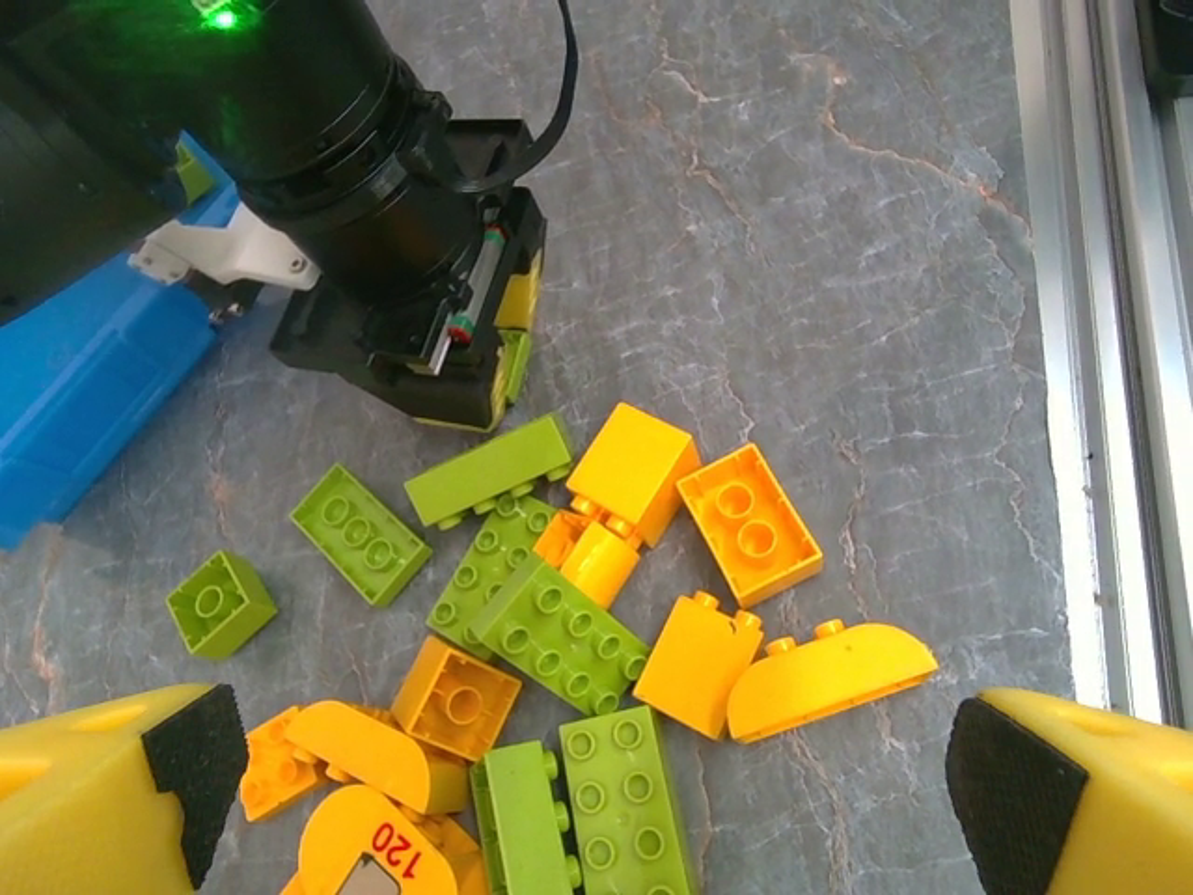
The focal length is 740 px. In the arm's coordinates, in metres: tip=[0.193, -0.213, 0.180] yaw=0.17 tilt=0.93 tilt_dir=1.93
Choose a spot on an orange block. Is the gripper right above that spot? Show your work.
Orange block: at (453, 703)
Spot straight below the gripper: (734, 772)
Error right in the image ≈ -0.093 m
Error up in the image ≈ 0.022 m
Image right, in the arm's axes = (cos(yaw), sin(yaw)) = (cos(0.17), sin(0.17)) = (0.986, 0.169)
Image up, in the arm's axes = (-sin(yaw), cos(yaw)) = (-0.169, 0.986)
Move = error right × image right + error up × image up = -0.093 × (0.986, 0.169) + 0.022 × (-0.169, 0.986) = (-0.095, 0.006) m
Target = tip + move = (0.193, -0.213) + (-0.095, 0.006) = (0.098, -0.207) m
Length of the move = √((-0.095)² + 0.006²) = 0.095 m
Lined up (within 0.02 m)? 0.095 ≥ 0.02, so no
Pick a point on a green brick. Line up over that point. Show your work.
Green brick: at (362, 539)
Spot straight below the gripper: (734, 772)
Error right in the image ≈ -0.143 m
Error up in the image ≈ 0.090 m
Image right, in the arm's axes = (cos(yaw), sin(yaw)) = (cos(0.17), sin(0.17)) = (0.986, 0.169)
Image up, in the arm's axes = (-sin(yaw), cos(yaw)) = (-0.169, 0.986)
Move = error right × image right + error up × image up = -0.143 × (0.986, 0.169) + 0.090 × (-0.169, 0.986) = (-0.156, 0.065) m
Target = tip + move = (0.193, -0.213) + (-0.156, 0.065) = (0.037, -0.148) m
Length of the move = √((-0.156)² + 0.065²) = 0.169 m
Lined up before moving (within 0.02 m)? 0.169 ≥ 0.02, so no
